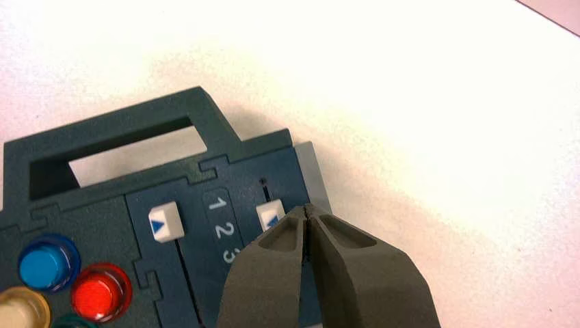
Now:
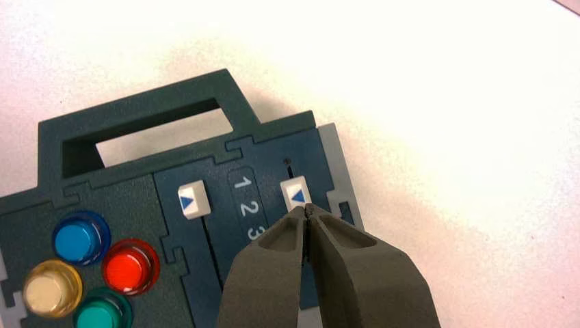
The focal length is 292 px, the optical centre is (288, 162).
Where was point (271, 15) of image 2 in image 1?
[252, 27]
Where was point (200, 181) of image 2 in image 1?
[173, 203]
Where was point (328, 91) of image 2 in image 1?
[311, 103]
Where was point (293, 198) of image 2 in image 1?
[268, 224]
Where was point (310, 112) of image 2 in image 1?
[286, 130]
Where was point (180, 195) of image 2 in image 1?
[151, 218]
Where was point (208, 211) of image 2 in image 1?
[181, 234]
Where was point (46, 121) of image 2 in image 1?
[12, 142]
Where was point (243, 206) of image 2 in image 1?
[218, 228]
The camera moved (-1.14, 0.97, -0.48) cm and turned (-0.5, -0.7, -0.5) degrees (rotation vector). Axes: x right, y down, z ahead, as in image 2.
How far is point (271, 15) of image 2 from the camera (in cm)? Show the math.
In image 1: (252, 27)
Lens distortion: small
With the camera's turn undone = (252, 27) rotated by (0.5, 0.7, 0.5) degrees = (257, 24)
Disparity in x = 257 − 271 = -14 px
Pixels from centre = 257 − 288 = -31 px
Depth = (focal length × move right − pixels from centre × move ahead) ÷ disparity = (292 × (-1.14) − (-31) × (-0.48)) ÷ (-14) = (-332.88 − 14.88) ÷ (-14) = -347.76 ÷ (-14) = 24.8 cm
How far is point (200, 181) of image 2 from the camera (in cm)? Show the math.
In image 1: (173, 203)
Lens distortion: small
With the camera's turn undone = (173, 203) rotated by (0.5, 0.7, 0.5) degrees = (177, 199)
Disparity in x = 177 − 200 = -23 px
Pixels from centre = 177 − 288 = -111 px
Depth = (focal length × move right − pixels from centre × move ahead) ÷ disparity = (292 × (-1.14) − (-111) × (-0.48)) ÷ (-23) = (-332.88 − 53.28) ÷ (-23) = -386.16 ÷ (-23) = 16.8 cm
